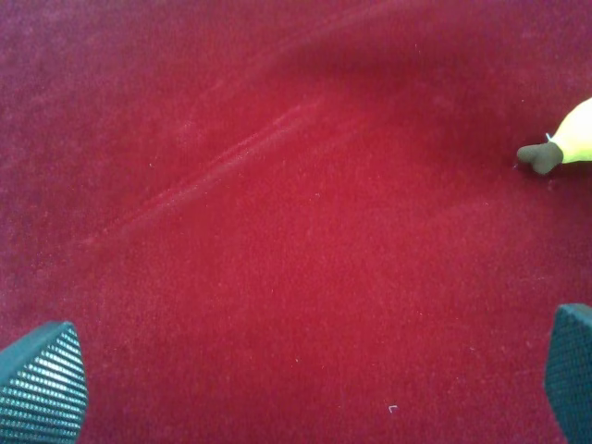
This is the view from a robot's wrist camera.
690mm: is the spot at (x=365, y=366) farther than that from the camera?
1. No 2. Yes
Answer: 1.
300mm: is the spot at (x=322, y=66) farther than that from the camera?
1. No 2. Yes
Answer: 2.
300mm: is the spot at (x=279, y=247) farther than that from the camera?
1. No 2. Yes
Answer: 2.
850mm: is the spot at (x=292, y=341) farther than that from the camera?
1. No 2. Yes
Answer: 1.
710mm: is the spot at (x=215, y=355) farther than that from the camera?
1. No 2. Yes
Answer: 1.
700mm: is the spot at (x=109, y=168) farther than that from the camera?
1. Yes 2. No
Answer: 2.
